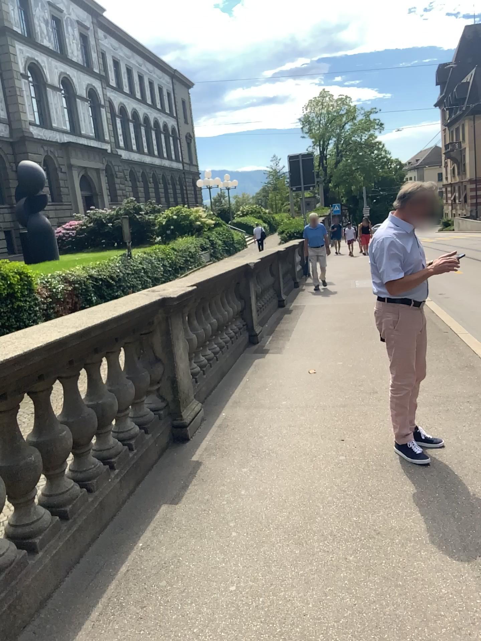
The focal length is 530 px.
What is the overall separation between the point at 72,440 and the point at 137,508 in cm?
57

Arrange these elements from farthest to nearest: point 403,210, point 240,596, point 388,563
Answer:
point 403,210
point 388,563
point 240,596

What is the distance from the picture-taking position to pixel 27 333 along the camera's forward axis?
222 cm

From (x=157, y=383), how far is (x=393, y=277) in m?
1.68

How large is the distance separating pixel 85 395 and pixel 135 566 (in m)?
0.90

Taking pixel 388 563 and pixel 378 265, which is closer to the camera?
pixel 388 563

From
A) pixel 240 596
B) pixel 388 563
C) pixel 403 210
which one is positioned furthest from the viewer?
pixel 403 210

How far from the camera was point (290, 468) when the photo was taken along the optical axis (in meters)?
3.24

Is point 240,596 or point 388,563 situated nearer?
point 240,596

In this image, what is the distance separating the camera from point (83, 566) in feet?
7.76

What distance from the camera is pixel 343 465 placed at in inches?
127

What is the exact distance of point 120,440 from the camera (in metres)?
3.10

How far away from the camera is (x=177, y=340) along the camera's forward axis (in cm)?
379

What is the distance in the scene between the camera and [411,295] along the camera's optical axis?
3158mm

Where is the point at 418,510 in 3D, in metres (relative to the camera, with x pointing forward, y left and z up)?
(2.69, -0.90, -0.99)

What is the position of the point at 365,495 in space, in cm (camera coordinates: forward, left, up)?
(286, -68, -98)

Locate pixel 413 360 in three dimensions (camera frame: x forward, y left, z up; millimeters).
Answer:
(3219, -1049, -284)

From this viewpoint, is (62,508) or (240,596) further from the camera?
(62,508)

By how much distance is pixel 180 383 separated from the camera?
382cm

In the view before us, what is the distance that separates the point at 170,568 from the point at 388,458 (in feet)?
5.12

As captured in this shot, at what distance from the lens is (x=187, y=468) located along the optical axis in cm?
331

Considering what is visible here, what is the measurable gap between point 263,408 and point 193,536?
1807 mm

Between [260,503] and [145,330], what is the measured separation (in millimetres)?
1318
